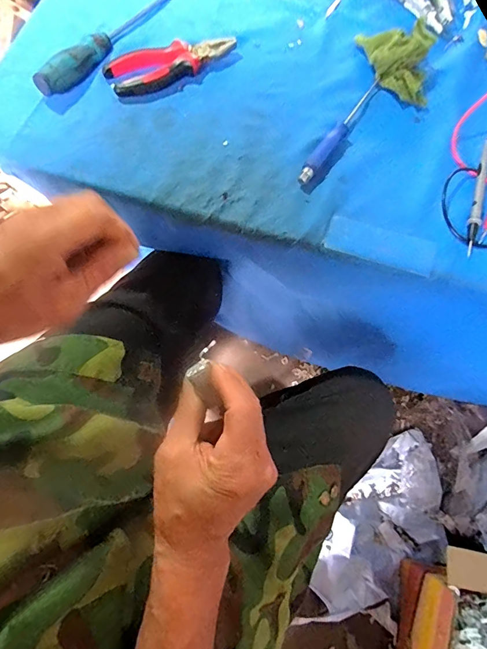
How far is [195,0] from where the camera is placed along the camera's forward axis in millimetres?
526

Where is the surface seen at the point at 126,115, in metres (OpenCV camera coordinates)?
(-0.137, -0.245, 0.455)

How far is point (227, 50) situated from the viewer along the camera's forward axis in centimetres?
48.2

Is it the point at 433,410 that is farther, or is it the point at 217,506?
the point at 433,410

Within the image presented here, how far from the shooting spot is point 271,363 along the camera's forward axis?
1016 mm

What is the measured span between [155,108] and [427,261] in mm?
355

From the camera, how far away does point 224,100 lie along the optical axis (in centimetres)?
47.0

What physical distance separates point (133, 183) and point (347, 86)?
11.55 inches

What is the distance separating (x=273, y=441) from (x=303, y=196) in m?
0.295

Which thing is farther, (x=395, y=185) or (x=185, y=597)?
(x=395, y=185)

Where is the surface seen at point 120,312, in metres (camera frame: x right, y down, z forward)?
(-0.159, -0.015, 0.503)

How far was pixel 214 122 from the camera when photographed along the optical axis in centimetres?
45.9

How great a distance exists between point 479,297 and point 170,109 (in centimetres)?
40.8

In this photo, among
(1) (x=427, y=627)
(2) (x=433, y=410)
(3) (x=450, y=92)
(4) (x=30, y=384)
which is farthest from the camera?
(2) (x=433, y=410)

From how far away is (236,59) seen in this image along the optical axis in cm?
49.0

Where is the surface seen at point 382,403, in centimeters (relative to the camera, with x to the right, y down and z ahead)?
(17.6, 10.0, 49.2)

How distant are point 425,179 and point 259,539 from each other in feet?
1.418

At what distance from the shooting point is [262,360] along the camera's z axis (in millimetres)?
1019

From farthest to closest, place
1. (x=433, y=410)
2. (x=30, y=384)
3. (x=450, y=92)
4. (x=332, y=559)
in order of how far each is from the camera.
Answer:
1. (x=433, y=410)
2. (x=332, y=559)
3. (x=450, y=92)
4. (x=30, y=384)

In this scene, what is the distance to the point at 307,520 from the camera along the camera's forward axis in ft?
1.380

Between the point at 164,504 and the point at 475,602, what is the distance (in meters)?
0.722

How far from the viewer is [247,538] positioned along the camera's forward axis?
393 millimetres

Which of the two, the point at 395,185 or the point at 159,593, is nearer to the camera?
the point at 159,593
